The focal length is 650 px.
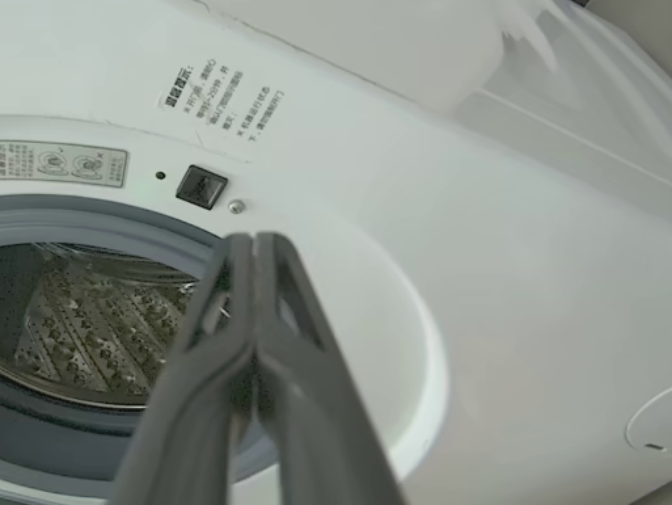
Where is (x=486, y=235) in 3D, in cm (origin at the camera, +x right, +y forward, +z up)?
(7.7, 35.1, 1.0)

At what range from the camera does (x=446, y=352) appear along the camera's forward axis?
0.414 metres

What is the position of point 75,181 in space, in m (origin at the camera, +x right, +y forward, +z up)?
(-0.139, 0.326, 0.038)

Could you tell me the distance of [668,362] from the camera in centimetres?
44.3

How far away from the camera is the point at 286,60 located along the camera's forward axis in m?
0.270

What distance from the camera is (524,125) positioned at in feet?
1.162

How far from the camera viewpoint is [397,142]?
0.304 metres

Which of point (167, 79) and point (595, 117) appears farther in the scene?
point (595, 117)

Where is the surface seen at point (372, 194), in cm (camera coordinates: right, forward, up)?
(1.7, 32.4, 2.9)

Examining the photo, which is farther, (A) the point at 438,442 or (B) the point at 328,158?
(A) the point at 438,442

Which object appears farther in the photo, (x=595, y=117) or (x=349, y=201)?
(x=595, y=117)

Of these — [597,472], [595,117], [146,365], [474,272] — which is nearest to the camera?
[474,272]

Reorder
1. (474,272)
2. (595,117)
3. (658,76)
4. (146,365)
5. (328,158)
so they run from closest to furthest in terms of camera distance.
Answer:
1. (328,158)
2. (474,272)
3. (595,117)
4. (658,76)
5. (146,365)

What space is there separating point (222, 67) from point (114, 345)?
24.28 inches

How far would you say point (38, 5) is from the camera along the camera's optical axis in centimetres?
24.0

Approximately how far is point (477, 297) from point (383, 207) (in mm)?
91

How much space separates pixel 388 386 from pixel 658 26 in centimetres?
57.3

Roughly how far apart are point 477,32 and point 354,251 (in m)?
0.191

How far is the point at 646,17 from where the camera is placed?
797 mm

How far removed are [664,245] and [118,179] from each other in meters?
0.295

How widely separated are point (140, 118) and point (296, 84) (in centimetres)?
7.2

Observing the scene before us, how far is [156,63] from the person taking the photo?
0.263 meters

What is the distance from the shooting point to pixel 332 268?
15.20 inches
